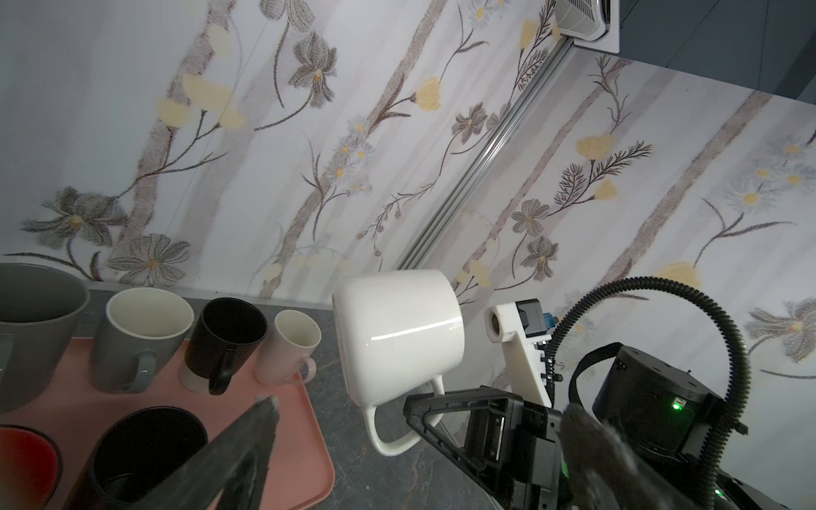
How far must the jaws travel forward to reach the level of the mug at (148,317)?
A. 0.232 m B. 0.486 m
A. 0.232 m
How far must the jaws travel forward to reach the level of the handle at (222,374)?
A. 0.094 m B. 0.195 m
B. 0.195 m
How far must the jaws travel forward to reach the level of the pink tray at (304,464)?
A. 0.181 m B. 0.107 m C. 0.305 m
A. 0.181 m
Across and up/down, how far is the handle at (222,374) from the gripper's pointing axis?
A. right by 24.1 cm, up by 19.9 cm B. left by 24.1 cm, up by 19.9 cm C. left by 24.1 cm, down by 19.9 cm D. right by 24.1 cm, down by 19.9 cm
C. left by 24.1 cm, down by 19.9 cm
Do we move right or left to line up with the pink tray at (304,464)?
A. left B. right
A. left
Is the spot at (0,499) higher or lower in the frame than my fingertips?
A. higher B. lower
B. lower
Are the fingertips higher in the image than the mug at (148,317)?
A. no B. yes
A. no
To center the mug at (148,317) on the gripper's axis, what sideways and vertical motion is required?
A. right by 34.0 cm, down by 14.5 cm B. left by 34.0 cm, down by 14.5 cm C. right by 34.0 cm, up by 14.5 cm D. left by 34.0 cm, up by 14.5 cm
B. left by 34.0 cm, down by 14.5 cm
